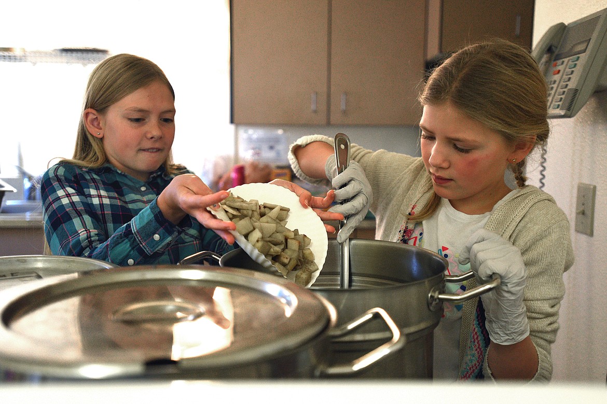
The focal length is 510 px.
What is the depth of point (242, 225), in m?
0.734
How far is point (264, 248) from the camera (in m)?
0.734
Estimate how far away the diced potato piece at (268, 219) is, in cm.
79.2
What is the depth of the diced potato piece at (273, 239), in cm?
76.9
